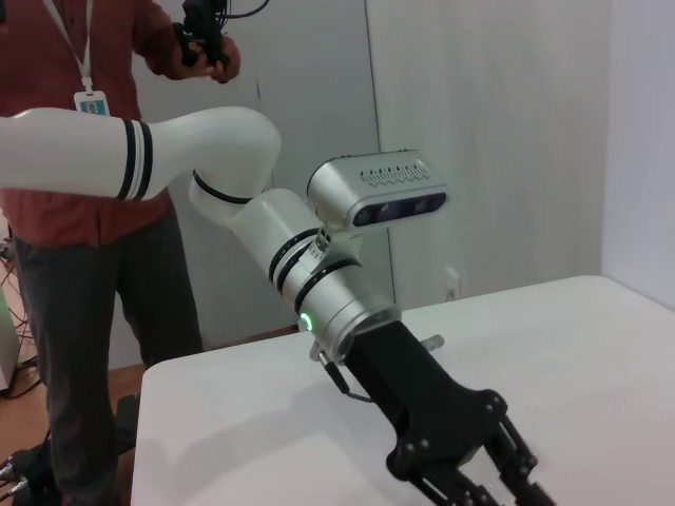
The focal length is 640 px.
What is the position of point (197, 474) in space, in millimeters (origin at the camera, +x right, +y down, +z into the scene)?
(-120, 181, 529)

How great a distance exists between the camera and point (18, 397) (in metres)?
2.16

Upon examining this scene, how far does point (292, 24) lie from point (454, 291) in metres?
0.93

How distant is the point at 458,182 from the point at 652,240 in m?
0.87

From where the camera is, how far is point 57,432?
1.29 m

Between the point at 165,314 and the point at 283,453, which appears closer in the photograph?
the point at 283,453

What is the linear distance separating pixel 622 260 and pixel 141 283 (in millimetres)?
910

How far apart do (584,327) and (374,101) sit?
1.49m

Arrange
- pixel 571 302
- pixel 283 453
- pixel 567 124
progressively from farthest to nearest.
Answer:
pixel 567 124 → pixel 571 302 → pixel 283 453

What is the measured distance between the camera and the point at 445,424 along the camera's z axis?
40.4 centimetres

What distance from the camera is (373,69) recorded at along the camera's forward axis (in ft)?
6.64

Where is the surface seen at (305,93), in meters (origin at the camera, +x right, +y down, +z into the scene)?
(-0.122, -0.508, 2.006)

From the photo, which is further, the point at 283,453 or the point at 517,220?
the point at 517,220

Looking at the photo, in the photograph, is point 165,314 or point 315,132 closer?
point 165,314

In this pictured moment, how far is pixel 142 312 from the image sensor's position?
4.394 feet

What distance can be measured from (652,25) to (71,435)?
1225 mm

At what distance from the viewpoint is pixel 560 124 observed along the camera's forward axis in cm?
115.4

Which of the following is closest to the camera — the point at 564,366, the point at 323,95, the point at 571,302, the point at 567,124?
the point at 564,366

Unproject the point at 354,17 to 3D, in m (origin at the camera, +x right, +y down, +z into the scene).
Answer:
(0.033, -0.732, 1.976)

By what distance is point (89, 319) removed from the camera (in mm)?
1207

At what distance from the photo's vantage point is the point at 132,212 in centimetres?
119.3

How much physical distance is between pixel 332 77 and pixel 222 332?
0.88m

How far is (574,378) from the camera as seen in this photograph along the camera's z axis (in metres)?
0.61
